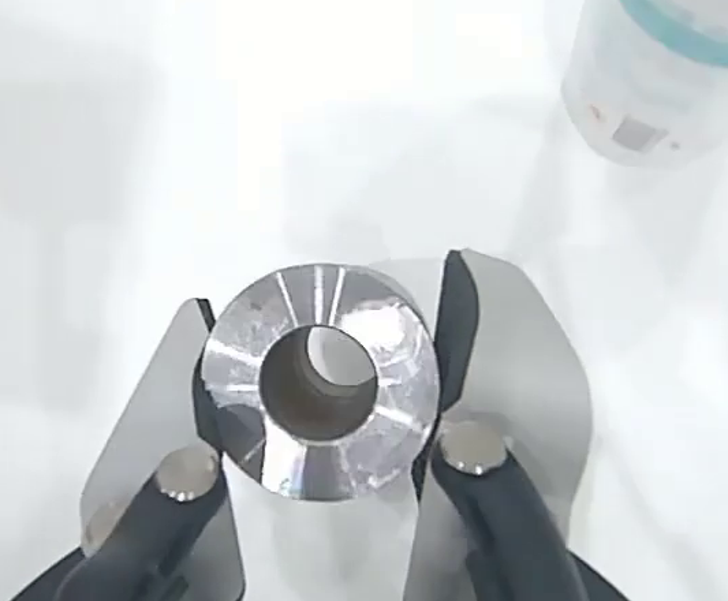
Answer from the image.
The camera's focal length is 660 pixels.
1. Give an estimate of the distance between the spot at (308, 594) and the small shiny metal cylinder at (381, 410).
They're about 0.104 m apart.
2. Tell me which of the spot at (451, 92) and the small shiny metal cylinder at (381, 410) is more distant from the lens.
The spot at (451, 92), by depth.
3. What's the camera depth reading for the spot at (308, 594)?
I'd say 0.180 m.
